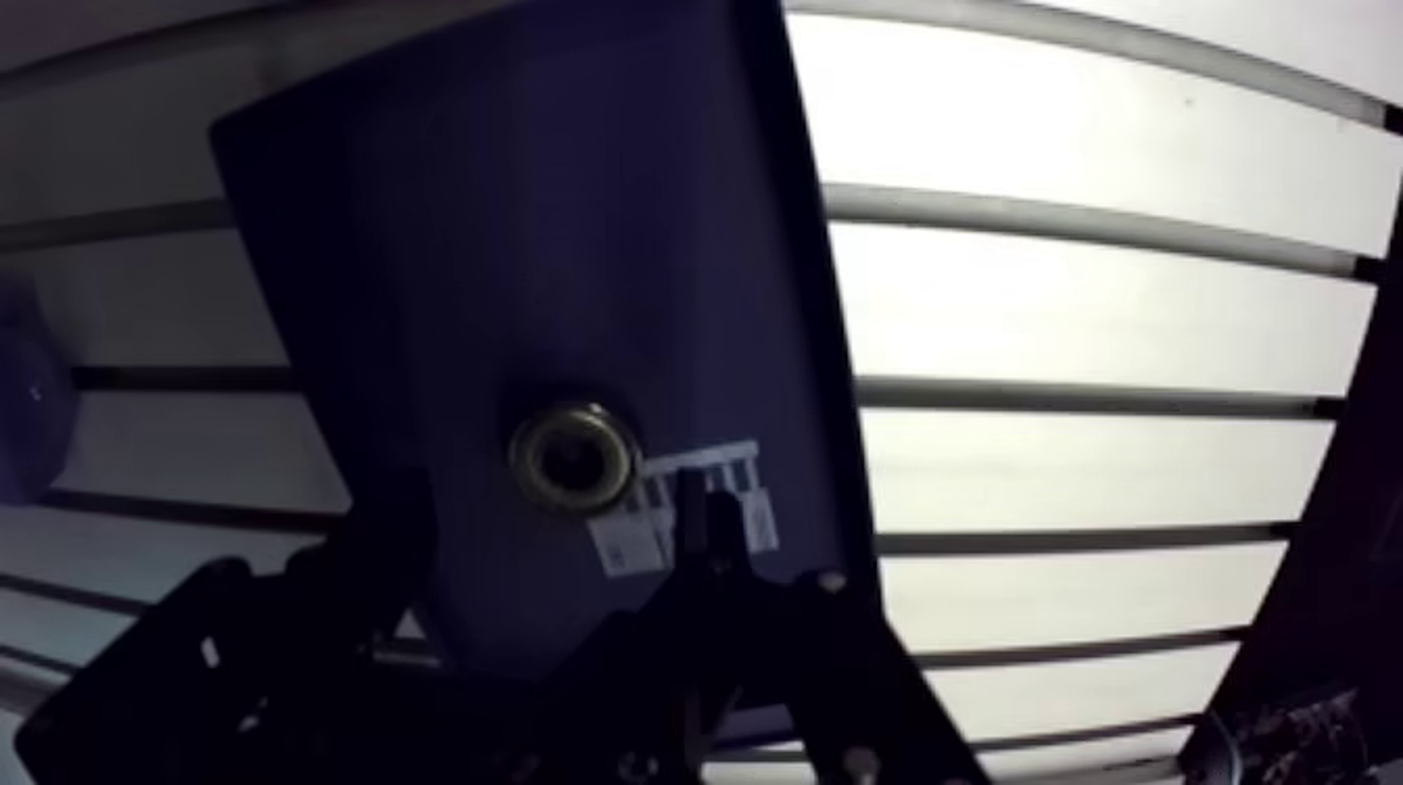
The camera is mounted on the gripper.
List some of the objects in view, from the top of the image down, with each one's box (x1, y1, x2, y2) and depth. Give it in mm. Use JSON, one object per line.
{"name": "dark blue tray", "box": [213, 0, 877, 681], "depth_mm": 182}
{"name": "brass metal ring", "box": [507, 403, 641, 514], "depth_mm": 202}

